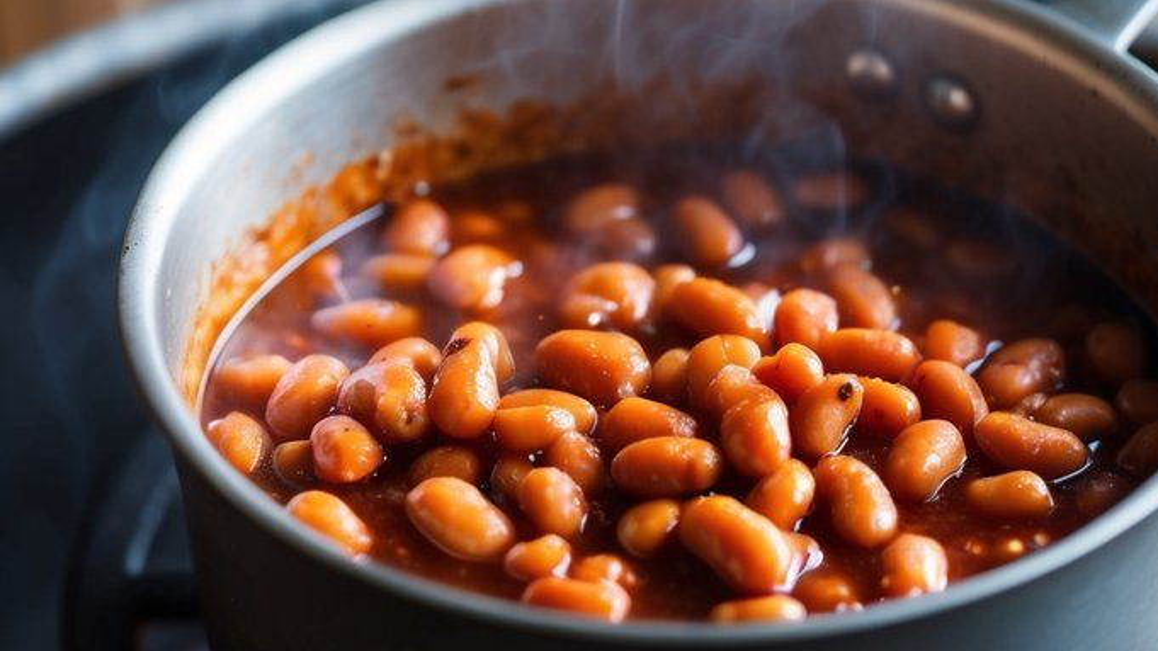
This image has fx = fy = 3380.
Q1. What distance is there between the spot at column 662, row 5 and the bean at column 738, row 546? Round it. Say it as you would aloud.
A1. Eleven centimetres

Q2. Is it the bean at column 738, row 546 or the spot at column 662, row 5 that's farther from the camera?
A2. The spot at column 662, row 5

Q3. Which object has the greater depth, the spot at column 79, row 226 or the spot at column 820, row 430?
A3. The spot at column 79, row 226

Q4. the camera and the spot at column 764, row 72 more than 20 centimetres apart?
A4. Yes

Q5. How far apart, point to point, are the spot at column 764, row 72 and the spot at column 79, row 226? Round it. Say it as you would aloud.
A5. Twelve centimetres

